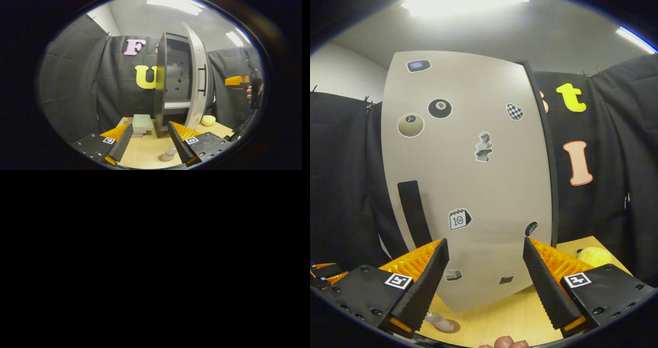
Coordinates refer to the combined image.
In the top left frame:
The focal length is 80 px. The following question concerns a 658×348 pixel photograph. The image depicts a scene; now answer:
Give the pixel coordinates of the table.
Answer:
(146, 148)

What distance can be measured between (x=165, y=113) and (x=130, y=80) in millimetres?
596

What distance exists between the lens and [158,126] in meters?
0.502

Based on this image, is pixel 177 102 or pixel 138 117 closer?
pixel 177 102

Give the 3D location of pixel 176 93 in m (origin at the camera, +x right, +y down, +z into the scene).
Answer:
(0.283, 0.090, 0.783)

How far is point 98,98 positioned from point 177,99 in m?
0.927

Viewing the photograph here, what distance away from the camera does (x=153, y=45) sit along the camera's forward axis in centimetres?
98.7

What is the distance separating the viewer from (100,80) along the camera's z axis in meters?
0.801

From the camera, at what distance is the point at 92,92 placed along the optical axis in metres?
0.692

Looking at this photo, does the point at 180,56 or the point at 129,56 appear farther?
the point at 129,56

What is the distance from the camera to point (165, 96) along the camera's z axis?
0.461 meters

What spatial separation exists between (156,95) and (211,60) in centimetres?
131.3

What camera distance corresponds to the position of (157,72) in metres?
0.709

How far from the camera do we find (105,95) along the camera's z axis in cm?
81.3

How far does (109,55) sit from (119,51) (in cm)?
15.7

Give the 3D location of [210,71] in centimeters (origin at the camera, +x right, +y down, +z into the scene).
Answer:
(107.3, -29.2, 100.4)

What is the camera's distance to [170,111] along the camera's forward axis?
0.765m

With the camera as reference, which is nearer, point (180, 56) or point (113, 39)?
point (180, 56)
